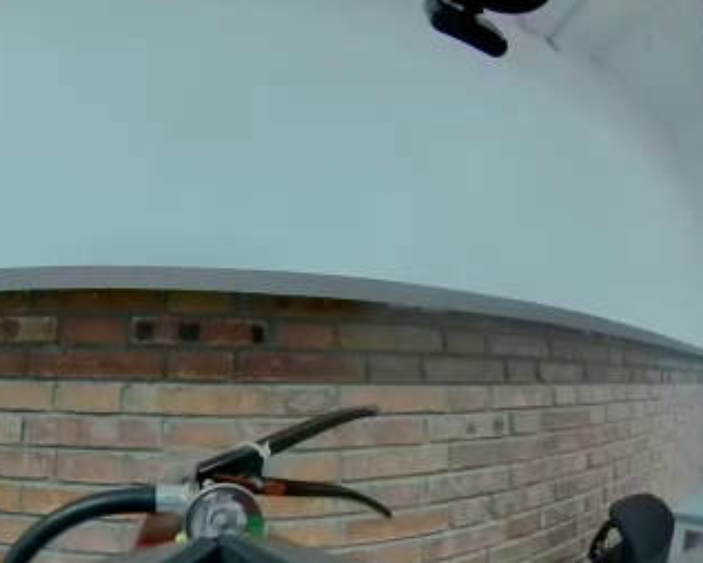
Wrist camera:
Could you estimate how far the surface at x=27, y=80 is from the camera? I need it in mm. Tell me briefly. Close to 395 millimetres.
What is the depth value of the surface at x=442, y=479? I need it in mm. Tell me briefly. Its depth is about 617 millimetres.
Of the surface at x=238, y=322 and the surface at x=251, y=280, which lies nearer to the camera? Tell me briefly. I'd say the surface at x=251, y=280.
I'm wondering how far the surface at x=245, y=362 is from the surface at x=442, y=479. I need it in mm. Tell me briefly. About 454 millimetres.
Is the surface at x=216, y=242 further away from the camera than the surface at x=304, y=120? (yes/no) no
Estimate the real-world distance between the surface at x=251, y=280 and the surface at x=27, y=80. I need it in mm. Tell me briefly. Looks like 551 millimetres.
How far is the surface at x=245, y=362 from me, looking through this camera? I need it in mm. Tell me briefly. It's about 527 millimetres away.
